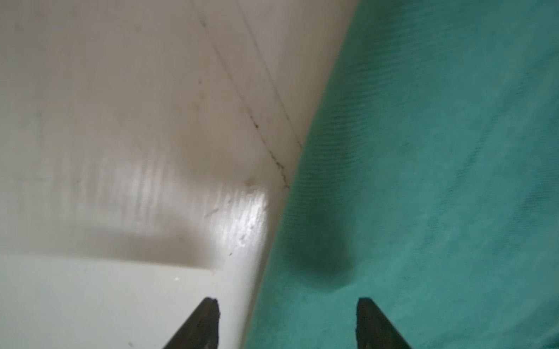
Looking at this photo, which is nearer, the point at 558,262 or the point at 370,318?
the point at 370,318

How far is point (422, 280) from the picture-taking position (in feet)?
0.383

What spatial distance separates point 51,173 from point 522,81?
16.2cm

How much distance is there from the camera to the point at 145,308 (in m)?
0.110

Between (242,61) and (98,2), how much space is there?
39 millimetres

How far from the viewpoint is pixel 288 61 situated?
0.079 metres

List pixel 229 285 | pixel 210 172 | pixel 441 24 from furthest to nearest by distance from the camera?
1. pixel 229 285
2. pixel 210 172
3. pixel 441 24

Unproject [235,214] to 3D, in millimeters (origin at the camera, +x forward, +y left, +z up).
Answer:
(100, 18, -16)

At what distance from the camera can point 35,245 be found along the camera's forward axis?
8.8 cm

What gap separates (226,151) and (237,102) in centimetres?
1.7

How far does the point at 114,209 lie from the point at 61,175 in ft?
0.060

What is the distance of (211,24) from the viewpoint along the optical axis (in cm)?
7.1

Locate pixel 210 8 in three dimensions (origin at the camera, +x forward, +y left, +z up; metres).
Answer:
(0.069, 0.020, 0.045)

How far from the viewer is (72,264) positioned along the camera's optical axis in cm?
9.4

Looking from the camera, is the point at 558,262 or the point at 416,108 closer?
the point at 416,108

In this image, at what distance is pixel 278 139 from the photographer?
9.0 cm

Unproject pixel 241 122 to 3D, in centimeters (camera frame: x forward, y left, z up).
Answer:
(8.4, 1.3, 1.7)

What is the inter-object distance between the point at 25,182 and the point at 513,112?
17.1 centimetres

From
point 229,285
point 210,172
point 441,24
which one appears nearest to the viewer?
point 441,24

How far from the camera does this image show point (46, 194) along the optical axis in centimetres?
8.2

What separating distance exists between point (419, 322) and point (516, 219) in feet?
0.238

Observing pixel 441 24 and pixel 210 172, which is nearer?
pixel 441 24

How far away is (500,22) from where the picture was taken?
0.226 feet
